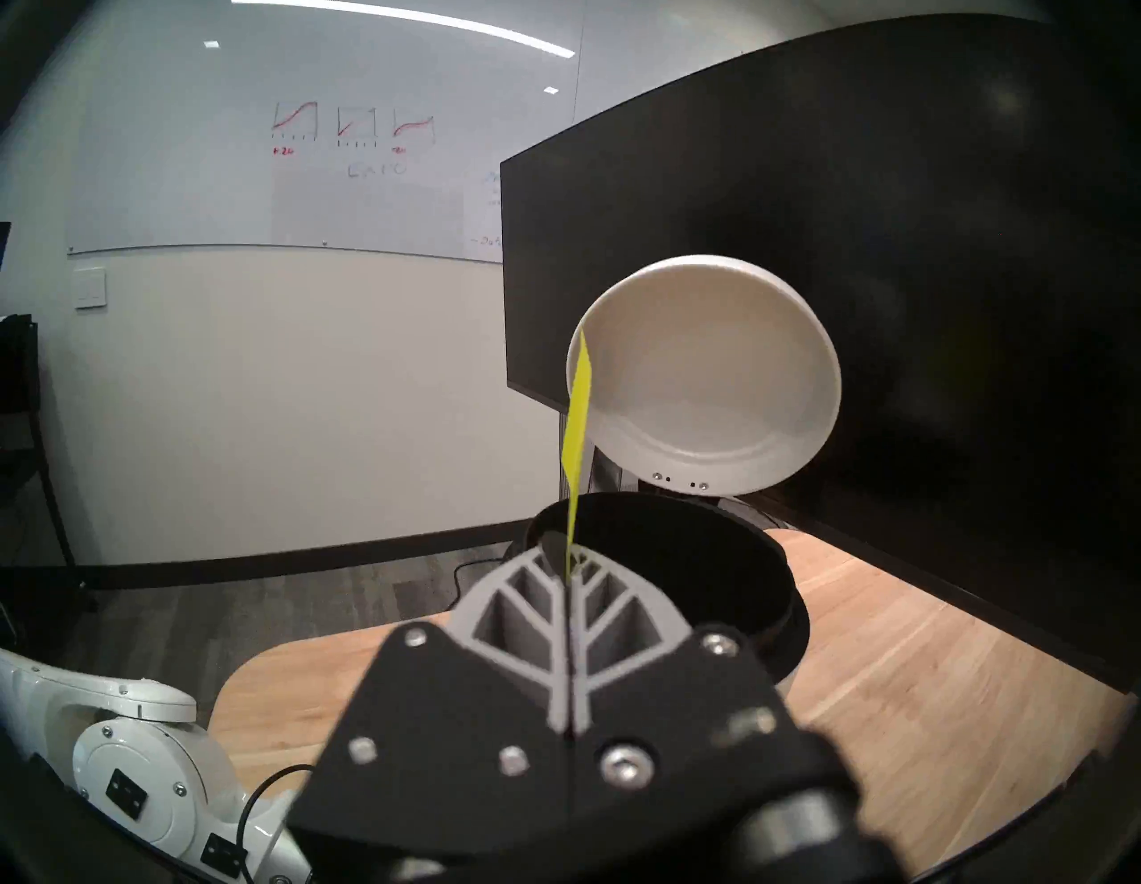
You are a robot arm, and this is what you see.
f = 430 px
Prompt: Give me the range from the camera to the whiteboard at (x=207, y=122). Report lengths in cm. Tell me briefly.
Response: Approximately 104.6 cm.

